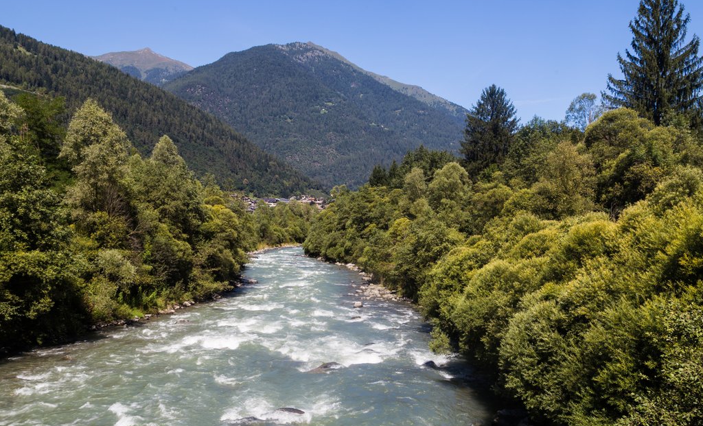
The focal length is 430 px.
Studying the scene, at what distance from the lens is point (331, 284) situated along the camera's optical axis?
6541 centimetres

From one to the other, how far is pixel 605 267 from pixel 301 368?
19.9 metres

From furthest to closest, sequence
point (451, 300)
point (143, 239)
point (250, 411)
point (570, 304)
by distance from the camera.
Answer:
point (143, 239)
point (451, 300)
point (250, 411)
point (570, 304)

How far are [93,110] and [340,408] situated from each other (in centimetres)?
3993

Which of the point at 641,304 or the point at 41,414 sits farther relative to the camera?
the point at 41,414

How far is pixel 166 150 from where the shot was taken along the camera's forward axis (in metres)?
78.0

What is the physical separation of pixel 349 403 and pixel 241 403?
6044mm

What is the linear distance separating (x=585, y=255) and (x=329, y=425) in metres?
15.8

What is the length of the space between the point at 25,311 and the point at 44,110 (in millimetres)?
33130

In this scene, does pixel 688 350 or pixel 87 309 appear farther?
pixel 87 309

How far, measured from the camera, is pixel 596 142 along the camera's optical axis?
4985cm

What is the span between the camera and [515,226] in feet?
117

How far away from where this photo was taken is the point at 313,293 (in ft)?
188

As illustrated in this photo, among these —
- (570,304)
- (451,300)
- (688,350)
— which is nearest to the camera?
(688,350)

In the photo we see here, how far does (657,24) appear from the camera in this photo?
5758 centimetres

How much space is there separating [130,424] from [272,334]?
1715 centimetres

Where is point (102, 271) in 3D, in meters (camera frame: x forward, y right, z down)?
(39.40, -23.21, 5.55)

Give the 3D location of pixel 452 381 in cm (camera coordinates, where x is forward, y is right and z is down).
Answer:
(2757, 659, 1107)

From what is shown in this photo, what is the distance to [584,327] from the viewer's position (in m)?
17.5

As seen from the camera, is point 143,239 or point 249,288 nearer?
point 143,239

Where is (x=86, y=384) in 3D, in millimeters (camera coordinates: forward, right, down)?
(24892, -15777, 10225)

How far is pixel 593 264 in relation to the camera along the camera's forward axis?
64.6ft

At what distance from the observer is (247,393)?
24.7m
